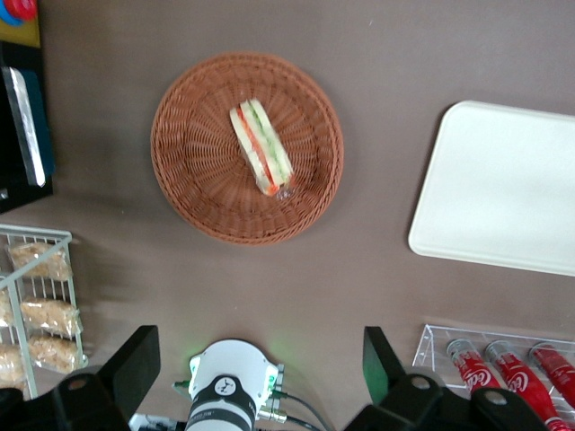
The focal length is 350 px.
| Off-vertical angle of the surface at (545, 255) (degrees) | 90 deg |
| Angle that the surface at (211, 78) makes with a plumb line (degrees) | 34 deg |
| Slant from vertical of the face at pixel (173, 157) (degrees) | 34 deg |
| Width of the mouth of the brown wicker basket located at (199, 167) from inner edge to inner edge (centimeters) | 27.5 cm |
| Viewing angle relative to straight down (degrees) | 21 deg |
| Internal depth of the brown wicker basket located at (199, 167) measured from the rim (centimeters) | 4.4 cm |
